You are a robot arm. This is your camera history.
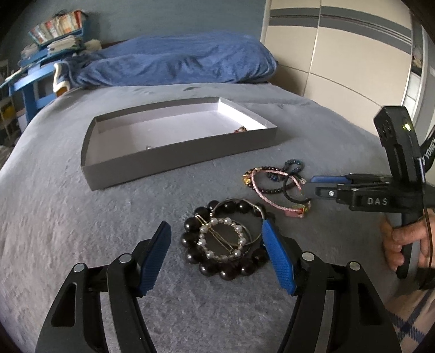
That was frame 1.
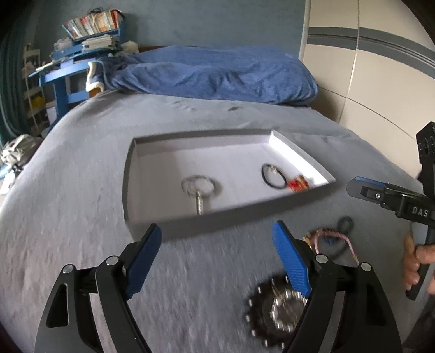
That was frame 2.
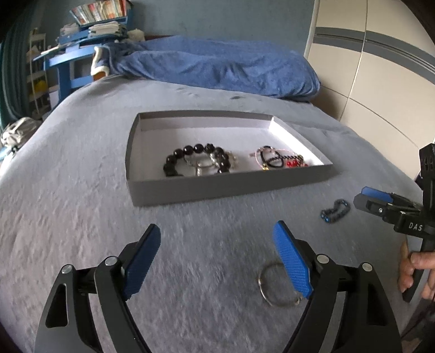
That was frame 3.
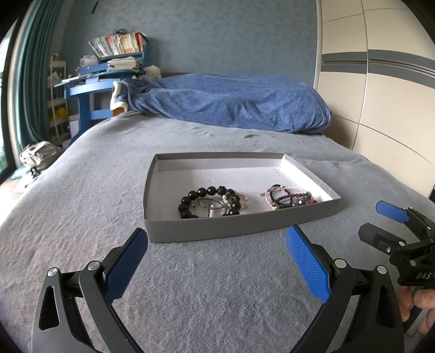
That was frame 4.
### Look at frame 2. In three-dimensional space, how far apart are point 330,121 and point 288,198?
Approximately 85 cm.

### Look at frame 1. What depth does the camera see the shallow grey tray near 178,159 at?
Approximately 21 cm.

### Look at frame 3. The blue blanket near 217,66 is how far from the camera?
Approximately 82 cm.

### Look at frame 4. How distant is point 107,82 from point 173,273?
Approximately 150 cm.

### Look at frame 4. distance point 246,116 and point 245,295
Approximately 94 cm.

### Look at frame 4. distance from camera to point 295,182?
Approximately 34 cm.

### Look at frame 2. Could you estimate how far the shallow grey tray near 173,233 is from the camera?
Approximately 16 cm.

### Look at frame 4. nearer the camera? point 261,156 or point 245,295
Point 245,295.

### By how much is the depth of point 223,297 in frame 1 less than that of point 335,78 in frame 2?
105 cm.

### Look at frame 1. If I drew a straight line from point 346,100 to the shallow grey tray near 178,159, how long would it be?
Approximately 141 cm.

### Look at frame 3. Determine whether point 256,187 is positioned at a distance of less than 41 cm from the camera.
Yes.

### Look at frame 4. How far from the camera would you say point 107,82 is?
Approximately 104 cm.

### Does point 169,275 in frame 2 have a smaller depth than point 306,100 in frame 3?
Yes.

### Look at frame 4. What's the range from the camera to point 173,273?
Approximately 14 cm.

